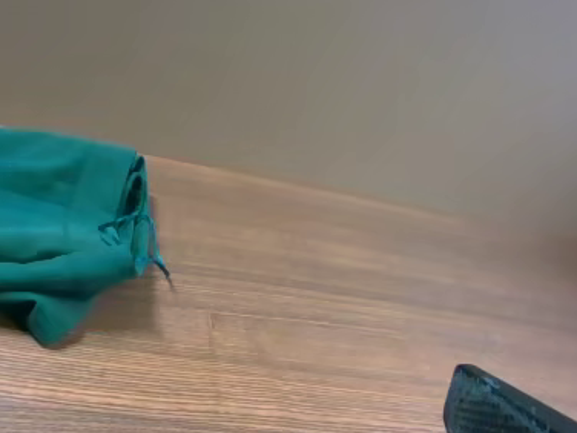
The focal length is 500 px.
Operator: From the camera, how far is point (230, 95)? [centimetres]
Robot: 59.0
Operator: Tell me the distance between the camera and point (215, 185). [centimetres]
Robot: 58.6
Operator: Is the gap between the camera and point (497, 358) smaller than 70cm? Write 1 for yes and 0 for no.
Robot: 1
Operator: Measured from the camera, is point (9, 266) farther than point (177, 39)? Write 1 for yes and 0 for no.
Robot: 0
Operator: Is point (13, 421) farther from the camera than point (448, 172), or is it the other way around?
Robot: point (448, 172)
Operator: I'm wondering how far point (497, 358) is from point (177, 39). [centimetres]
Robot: 45.1
